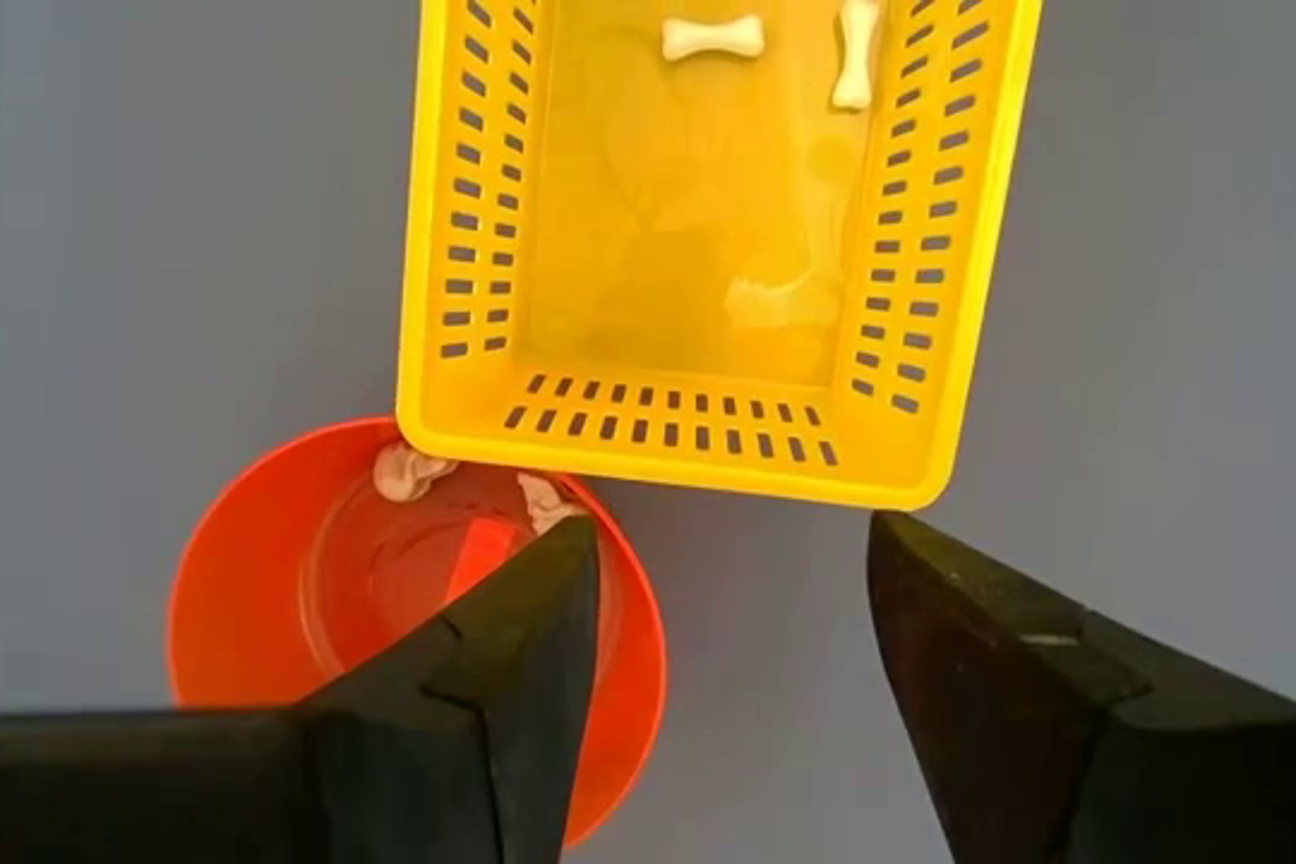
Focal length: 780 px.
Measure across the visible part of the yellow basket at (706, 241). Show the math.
Physical size ≈ 11.4 cm
Edge pixels: (408, 216), (995, 257)
Apparent size = √((995 - 408)² + (257 - 216)²) = 588 px
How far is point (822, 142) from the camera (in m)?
0.198
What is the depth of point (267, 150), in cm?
20.6
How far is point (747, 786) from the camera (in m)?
0.230
